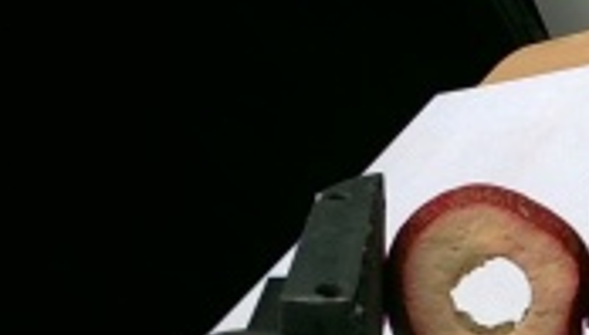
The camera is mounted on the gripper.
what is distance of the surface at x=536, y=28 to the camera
Approximately 151.3 centimetres.
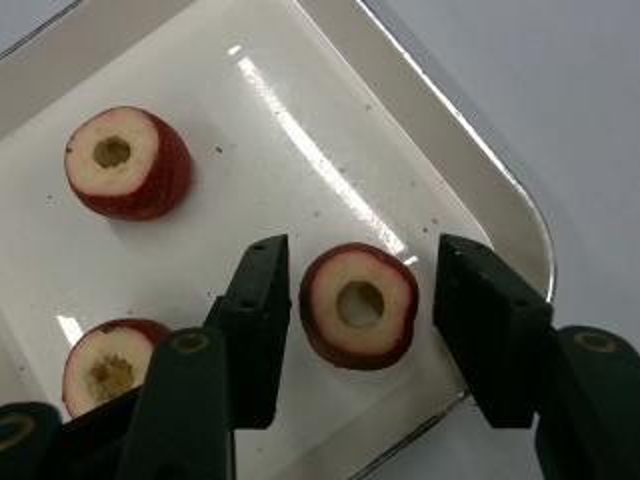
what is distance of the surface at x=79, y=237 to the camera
Approximately 13.3 centimetres.
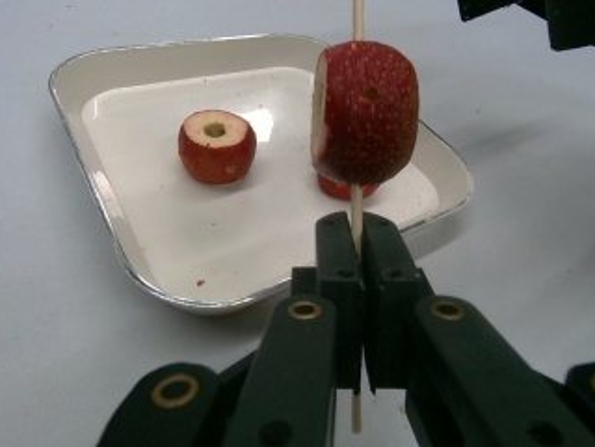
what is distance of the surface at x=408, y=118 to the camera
Approximately 7.9 centimetres.
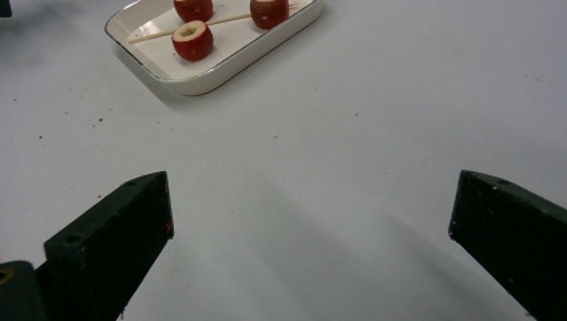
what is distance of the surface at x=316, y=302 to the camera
Approximately 11.0 centimetres.
